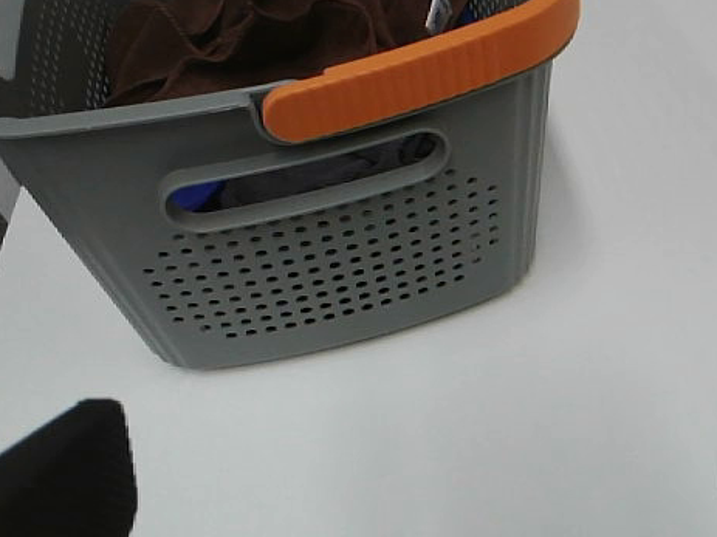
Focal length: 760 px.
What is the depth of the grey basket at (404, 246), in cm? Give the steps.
True size ≈ 28.9 cm
Edges: (2, 37), (509, 285)
Size in pixels = √((509 - 2)² + (285 - 37)²) = 564 px
Depth = focal length · true size / size in pixels = 760 · 28.9 / 564 = 38.9 cm
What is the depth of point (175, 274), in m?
0.353
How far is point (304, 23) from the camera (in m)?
0.466
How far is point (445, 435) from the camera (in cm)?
39.3
